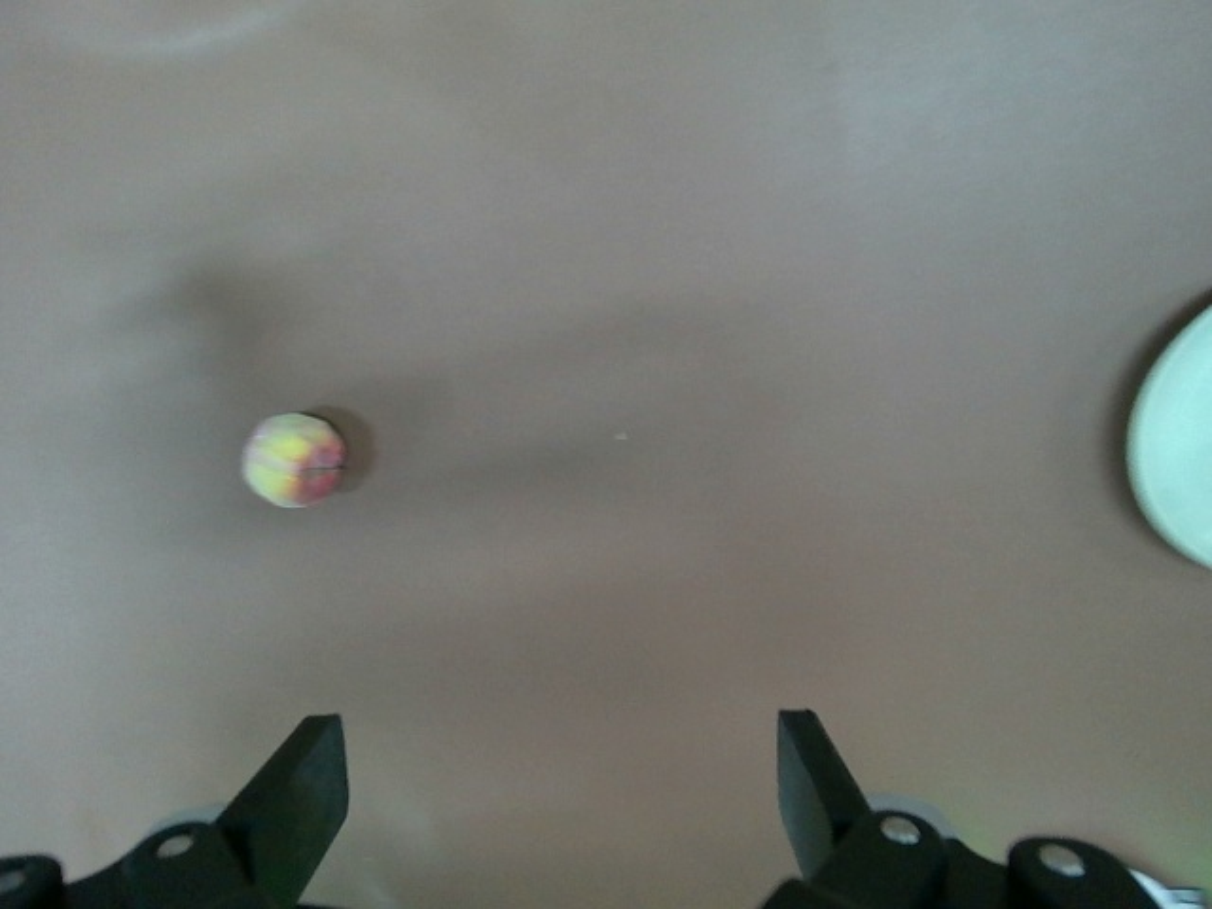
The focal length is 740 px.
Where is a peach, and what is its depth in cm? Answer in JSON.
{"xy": [292, 461], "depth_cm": 59.4}
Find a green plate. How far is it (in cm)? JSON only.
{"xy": [1178, 472], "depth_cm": 50.4}
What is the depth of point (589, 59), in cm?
51.3
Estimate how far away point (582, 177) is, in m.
0.539
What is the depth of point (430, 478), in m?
0.644
